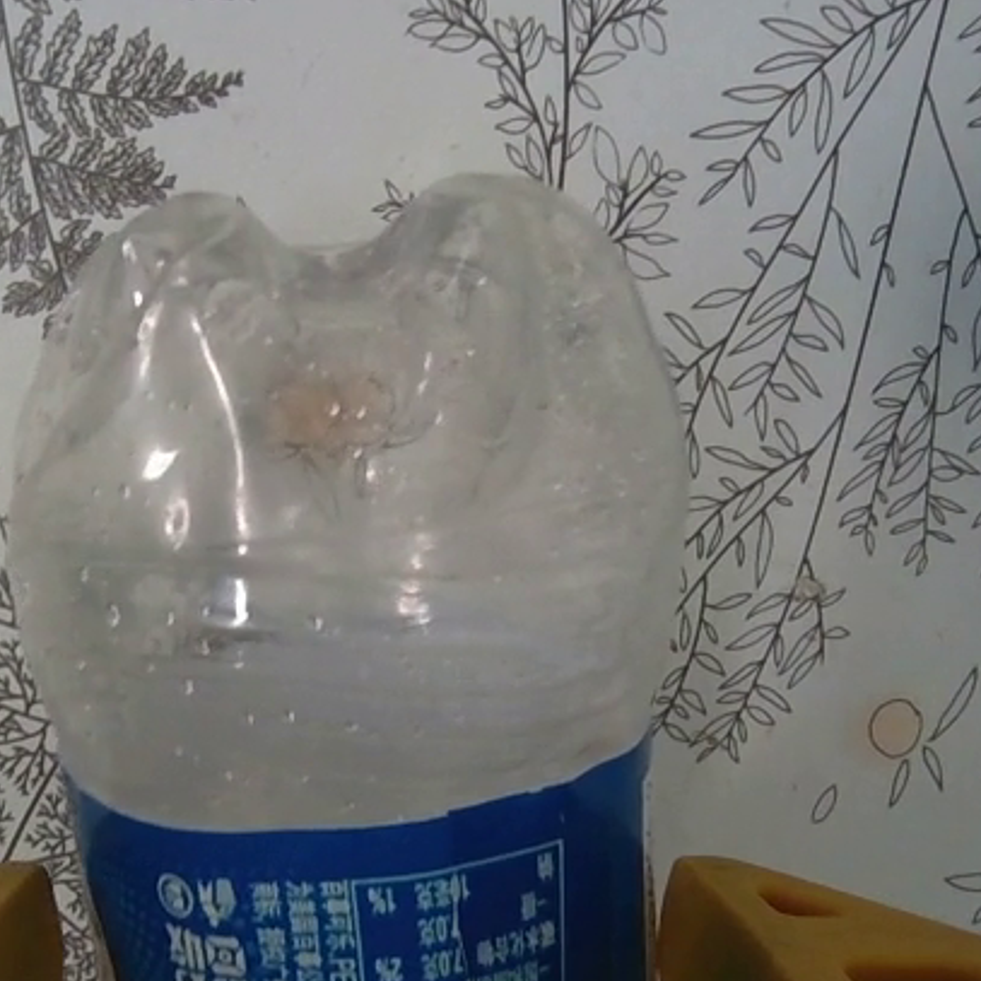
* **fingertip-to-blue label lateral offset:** 0.2 inches right
